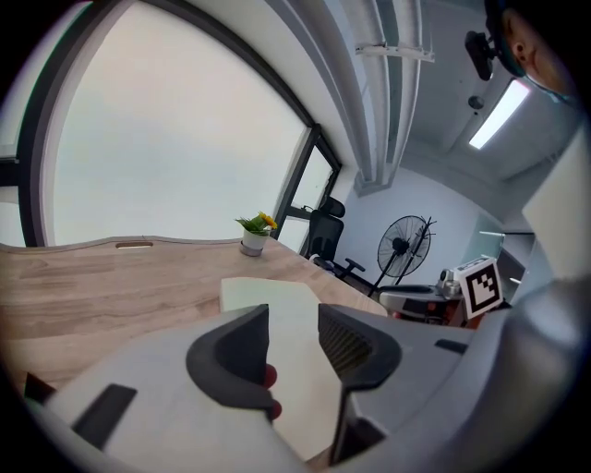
> Is the gap between the camera and the surface at x=367, y=218 smaller than 400 centimetres? Answer yes or no.
Yes.
> If you measured from the camera, how much farther would the surface at x=415, y=205 be than the board seen at x=278, y=300? (Unit: cm)
That's about 193.8 centimetres.
> Tell me the distance from the viewpoint to the surface at x=223, y=300. (Unit: cm)
Roughly 23.2 centimetres from the viewpoint.
> In the actual world, the board seen at x=278, y=300 is how far from the surface at x=200, y=310? (Unit: cm)
17.0 centimetres or so.
> How far do you reckon the surface at x=223, y=300 is from the surface at x=415, y=205? (Unit: cm)
Estimated: 330.7 centimetres.
> The surface at x=343, y=255 or the surface at x=338, y=281, which one's closer?
The nearer one is the surface at x=338, y=281.
> How much distance separates the camera from the surface at x=282, y=330? (Unit: cm)
It's roughly 22.0 centimetres from the lens.
